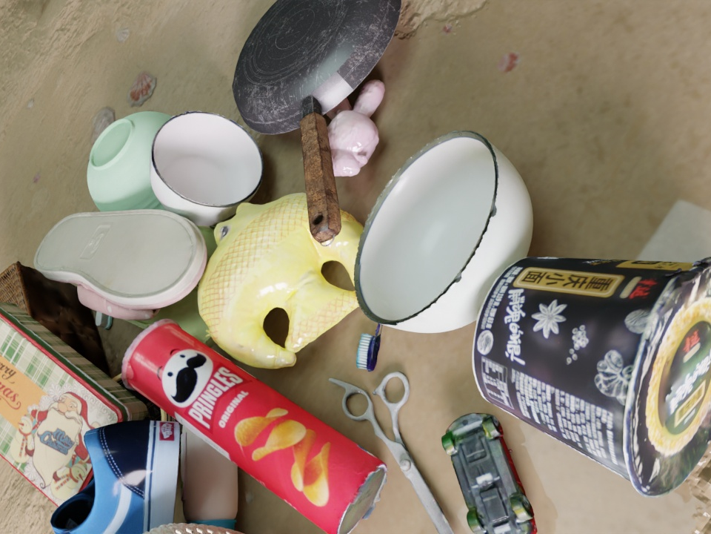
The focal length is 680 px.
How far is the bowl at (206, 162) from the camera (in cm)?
69.7
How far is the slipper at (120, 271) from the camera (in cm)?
70.6
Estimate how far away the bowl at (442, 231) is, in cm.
50.6
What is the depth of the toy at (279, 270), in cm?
61.1
